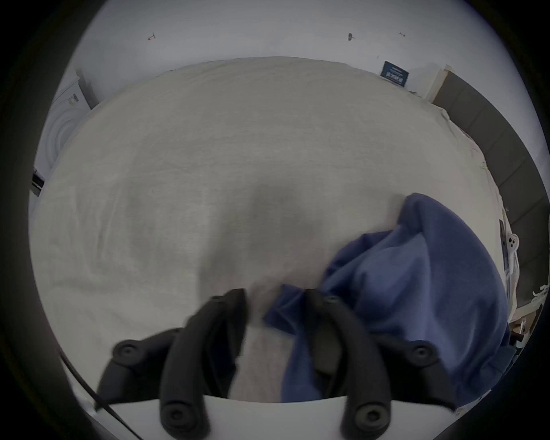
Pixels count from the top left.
[INFO] pixel (152, 288) observed depth: 4.0 inches
[INFO] pixel (261, 209) observed depth: 5.4 inches
[INFO] closest to lens, pixel (135, 262) or pixel (267, 98): Pixel (135, 262)
[INFO] distance camera to pixel (399, 234): 6.2 inches
[INFO] distant one of pixel (254, 102), pixel (240, 199): Pixel (254, 102)
